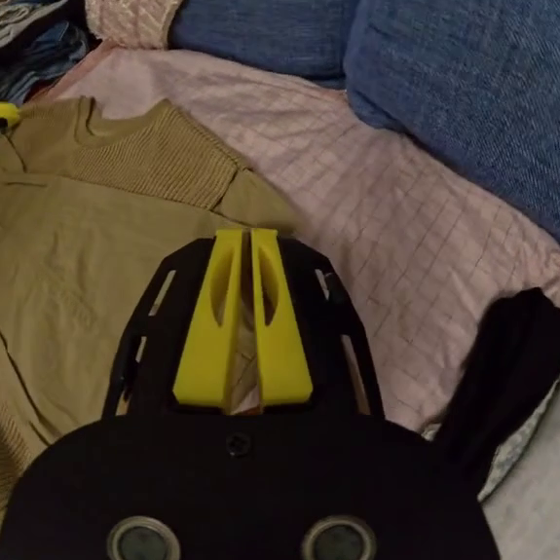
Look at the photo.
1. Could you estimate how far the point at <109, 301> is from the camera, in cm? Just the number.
37.3
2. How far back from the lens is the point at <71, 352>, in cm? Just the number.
34.9
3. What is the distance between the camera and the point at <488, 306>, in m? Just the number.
0.328
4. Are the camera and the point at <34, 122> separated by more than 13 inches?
yes
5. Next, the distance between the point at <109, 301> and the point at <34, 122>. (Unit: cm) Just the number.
87.3
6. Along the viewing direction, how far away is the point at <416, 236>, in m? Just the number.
0.380
